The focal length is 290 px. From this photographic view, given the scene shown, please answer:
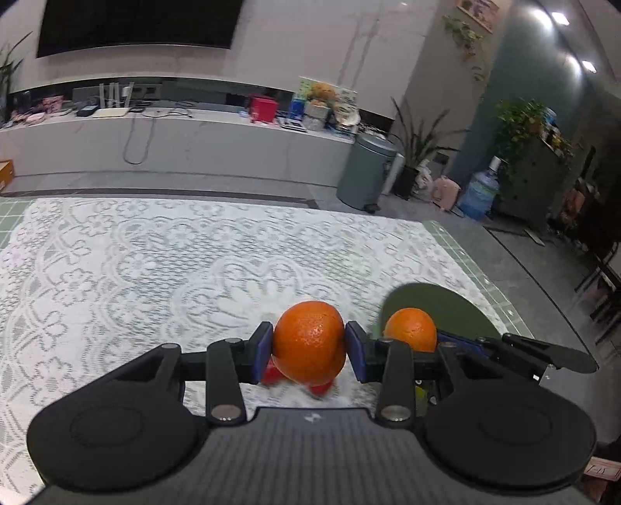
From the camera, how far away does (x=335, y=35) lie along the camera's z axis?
1.33 meters

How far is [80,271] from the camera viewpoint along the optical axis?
0.982 ft

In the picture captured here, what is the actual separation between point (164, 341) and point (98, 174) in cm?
144.1

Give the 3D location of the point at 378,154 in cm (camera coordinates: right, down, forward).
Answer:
(34.8, -55.2, 142.7)

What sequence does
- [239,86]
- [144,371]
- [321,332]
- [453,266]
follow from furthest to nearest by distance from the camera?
[239,86] → [453,266] → [321,332] → [144,371]

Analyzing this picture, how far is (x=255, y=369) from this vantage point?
0.10 metres

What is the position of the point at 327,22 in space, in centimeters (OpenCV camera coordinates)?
(9.1, -137.2, 126.2)

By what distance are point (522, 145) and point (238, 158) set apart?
2385 millimetres

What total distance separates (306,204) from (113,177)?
3.449 ft

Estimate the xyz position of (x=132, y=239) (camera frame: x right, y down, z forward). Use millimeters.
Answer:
(-271, -30, 376)

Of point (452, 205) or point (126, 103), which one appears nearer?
point (126, 103)

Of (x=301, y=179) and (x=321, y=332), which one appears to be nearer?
(x=321, y=332)

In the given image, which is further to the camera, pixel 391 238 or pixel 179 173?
pixel 179 173

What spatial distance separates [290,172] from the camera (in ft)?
5.27

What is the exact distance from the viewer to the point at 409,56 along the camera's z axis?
1516 millimetres

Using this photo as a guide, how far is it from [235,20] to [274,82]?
46.7 centimetres

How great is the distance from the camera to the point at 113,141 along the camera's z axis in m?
1.13

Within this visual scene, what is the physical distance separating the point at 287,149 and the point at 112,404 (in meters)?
1.60

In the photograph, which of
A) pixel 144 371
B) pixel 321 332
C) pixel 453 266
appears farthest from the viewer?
pixel 453 266

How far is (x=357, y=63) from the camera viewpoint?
148.8 cm

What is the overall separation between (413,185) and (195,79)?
160.6 cm

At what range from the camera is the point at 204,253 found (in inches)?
15.81

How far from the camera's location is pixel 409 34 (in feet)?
4.59
